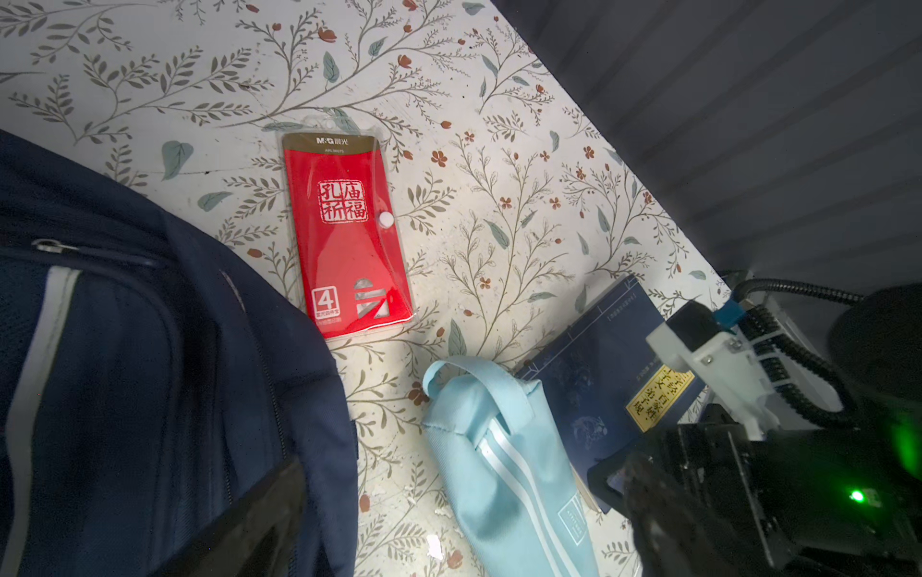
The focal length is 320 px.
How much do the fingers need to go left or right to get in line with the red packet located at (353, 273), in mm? Left by 83 millimetres.
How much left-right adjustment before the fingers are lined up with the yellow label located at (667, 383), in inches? Right by 8.5 inches.
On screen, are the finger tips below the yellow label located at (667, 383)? Yes.
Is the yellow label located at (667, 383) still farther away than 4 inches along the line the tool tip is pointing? Yes.
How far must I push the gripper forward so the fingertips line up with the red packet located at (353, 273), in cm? 17.5 centimetres.
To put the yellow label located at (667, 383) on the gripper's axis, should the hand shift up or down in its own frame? Down.
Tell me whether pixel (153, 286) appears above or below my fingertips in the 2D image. Above.
